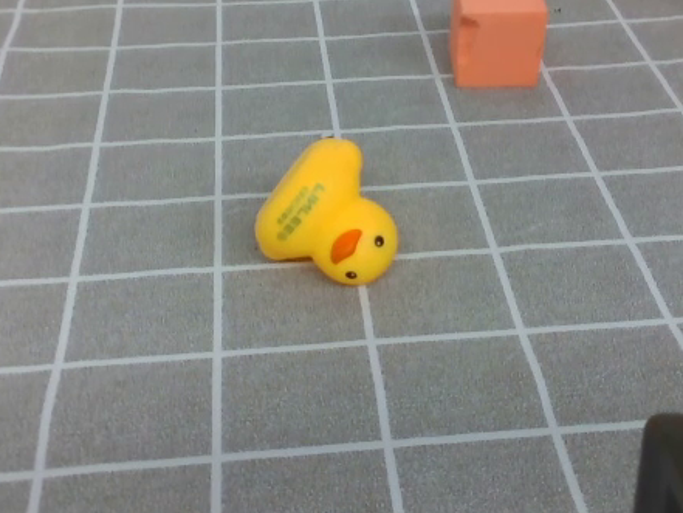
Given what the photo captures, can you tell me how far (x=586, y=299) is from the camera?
31.6 centimetres

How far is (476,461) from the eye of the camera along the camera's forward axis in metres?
0.267

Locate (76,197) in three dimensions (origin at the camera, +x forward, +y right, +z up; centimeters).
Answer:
(35.9, -10.1, 2.3)

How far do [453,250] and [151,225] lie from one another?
0.365 ft

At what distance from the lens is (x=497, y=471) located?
26.5 centimetres

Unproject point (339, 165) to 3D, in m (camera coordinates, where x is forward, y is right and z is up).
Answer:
(0.310, -0.001, 0.030)

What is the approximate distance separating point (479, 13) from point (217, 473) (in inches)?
9.04

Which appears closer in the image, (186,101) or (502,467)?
(502,467)

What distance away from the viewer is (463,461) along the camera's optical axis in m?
0.267

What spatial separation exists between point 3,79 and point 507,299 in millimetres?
252

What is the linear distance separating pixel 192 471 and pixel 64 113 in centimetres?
19.9

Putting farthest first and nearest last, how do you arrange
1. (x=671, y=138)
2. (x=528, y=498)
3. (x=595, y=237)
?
(x=671, y=138), (x=595, y=237), (x=528, y=498)

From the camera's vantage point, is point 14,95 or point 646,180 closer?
point 646,180

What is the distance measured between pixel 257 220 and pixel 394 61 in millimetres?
148

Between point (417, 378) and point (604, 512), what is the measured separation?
67 mm

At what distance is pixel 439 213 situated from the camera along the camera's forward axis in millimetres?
351

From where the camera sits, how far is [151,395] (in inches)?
11.26

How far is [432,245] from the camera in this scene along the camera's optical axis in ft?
1.106

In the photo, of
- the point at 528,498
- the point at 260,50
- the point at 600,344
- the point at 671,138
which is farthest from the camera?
the point at 260,50

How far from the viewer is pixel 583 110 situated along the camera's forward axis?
0.403 meters

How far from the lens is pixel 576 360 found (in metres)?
0.296

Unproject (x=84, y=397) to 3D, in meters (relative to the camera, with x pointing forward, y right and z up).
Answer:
(0.286, -0.078, -0.043)
